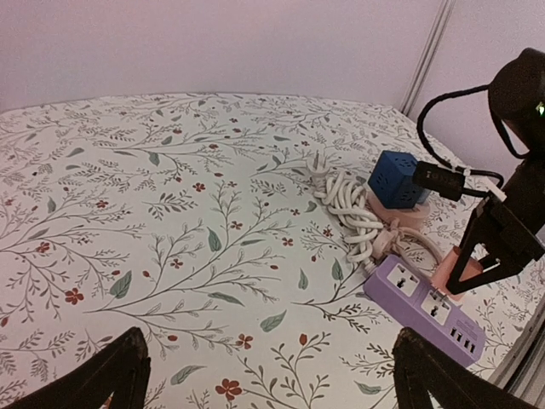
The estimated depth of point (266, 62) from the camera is 0.626 metres.
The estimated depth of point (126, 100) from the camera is 0.523 metres.
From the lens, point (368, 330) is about 0.264 metres away.
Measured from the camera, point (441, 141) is 0.808 metres away.
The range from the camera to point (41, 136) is 0.381 metres.
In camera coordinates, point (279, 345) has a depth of 0.237 metres.
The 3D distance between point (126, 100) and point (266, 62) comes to 0.325 metres.
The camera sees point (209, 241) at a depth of 0.310 metres.
